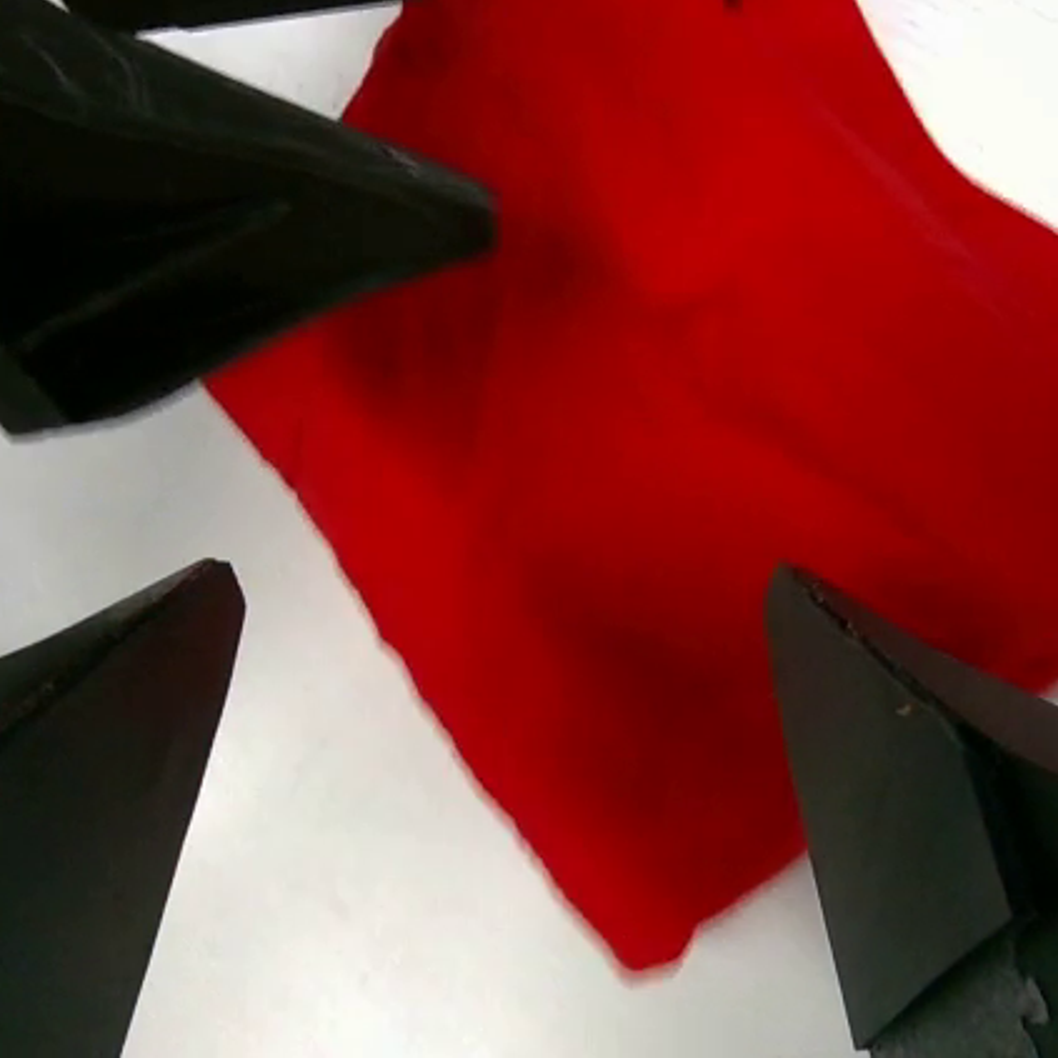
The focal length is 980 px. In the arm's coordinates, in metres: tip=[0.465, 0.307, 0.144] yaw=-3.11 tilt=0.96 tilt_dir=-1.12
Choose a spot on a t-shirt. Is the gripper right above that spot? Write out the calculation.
T-shirt: at (744, 358)
Where the gripper would land: (724, 530)
Gap right in the image: about 0.006 m
Gap up in the image: about 0.039 m
Image right, in the arm's axes = (cos(yaw), sin(yaw)) = (cos(-3.11), sin(-3.11)) = (-1.000, -0.032)
Image up, in the arm's axes = (-sin(yaw), cos(yaw)) = (0.032, -1.000)
Move = gap right * image right + gap up * image up = 0.006 * (-1.000, -0.032) + 0.039 * (0.032, -1.000) = (-0.005, -0.039) m
Goal = tip + move = (0.465, 0.307) + (-0.005, -0.039) = (0.460, 0.268) m
Length of the move = sqrt((-0.005)^2 + (-0.039)^2) = 0.039 m
Lined up (within 0.02 m)? 0.039 >= 0.02, so no
